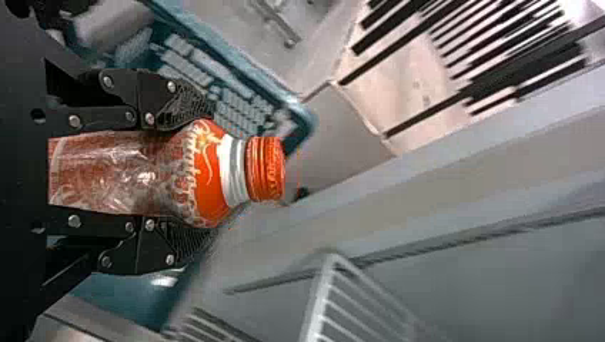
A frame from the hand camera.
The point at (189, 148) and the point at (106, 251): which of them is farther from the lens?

point at (189, 148)

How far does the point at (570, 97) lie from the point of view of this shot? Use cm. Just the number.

20.1

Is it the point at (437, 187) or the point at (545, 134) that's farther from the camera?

point at (437, 187)

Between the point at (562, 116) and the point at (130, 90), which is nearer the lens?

point at (130, 90)

